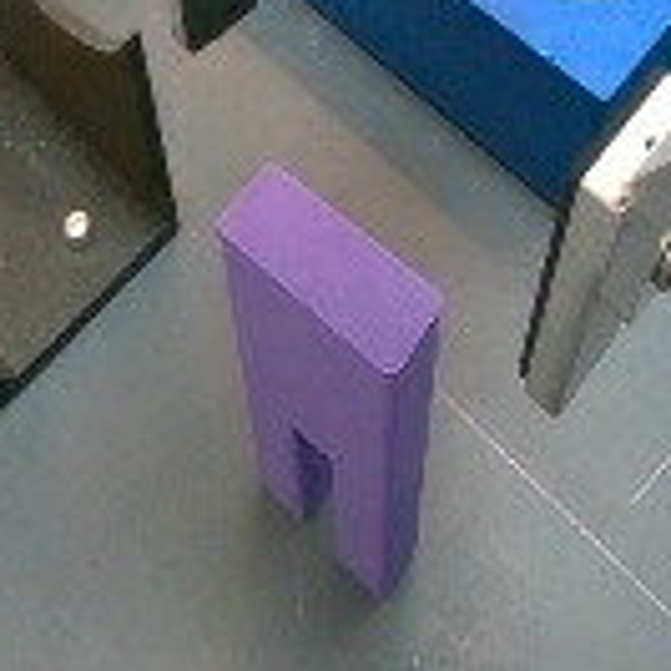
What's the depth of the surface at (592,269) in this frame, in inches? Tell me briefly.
The surface at (592,269) appears at a camera distance of 5 inches.
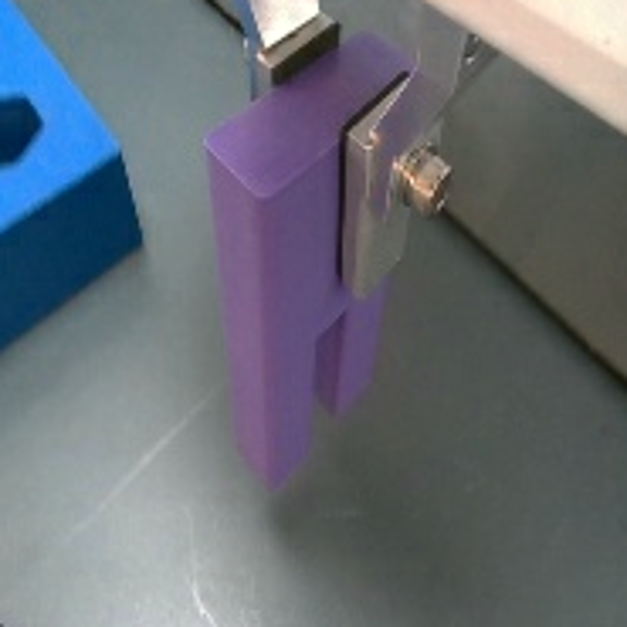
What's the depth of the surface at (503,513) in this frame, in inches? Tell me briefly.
The surface at (503,513) appears at a camera distance of 9 inches.
